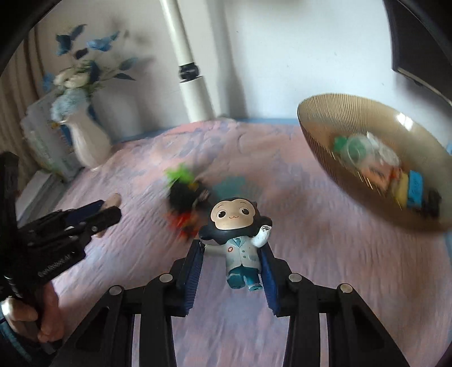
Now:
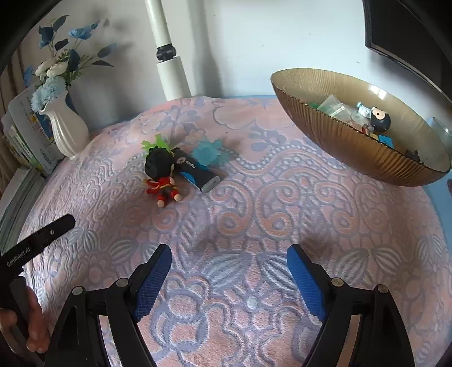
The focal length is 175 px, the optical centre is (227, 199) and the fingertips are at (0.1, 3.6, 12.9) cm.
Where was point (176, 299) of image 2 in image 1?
[192, 332]
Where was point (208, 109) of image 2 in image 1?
[232, 135]
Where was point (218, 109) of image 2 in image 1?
[242, 137]
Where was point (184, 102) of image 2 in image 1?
[208, 125]
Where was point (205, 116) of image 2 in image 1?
[229, 144]
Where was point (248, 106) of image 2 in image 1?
[272, 134]
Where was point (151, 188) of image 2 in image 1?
[173, 222]
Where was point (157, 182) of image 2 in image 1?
[179, 217]
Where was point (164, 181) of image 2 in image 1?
[186, 217]
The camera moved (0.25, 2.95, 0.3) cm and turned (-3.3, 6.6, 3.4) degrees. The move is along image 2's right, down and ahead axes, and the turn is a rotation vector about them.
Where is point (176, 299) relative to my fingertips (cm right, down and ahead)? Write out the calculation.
In image 1: (192, 332)
Lens distortion: too large to triangulate
Depth ≈ 10.6 cm
Right of the camera ≈ -3.6 cm
Down from the camera ≈ 7.2 cm
Offset = (right, down, depth) - fingertips = (-3.6, 7.2, 10.6) - (0.1, 3.6, 12.9) = (-3.7, 3.6, -2.3) cm
Between the fingers? no
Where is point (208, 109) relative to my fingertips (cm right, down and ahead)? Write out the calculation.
In image 1: (232, 135)
Lens distortion: too large to triangulate
Depth ≈ 25.0 cm
Right of the camera ≈ -3.1 cm
Down from the camera ≈ -14.3 cm
Offset = (right, down, depth) - fingertips = (-3.1, -14.3, 25.0) - (0.1, 3.6, 12.9) = (-3.2, -17.9, 12.1) cm
Between the fingers? no
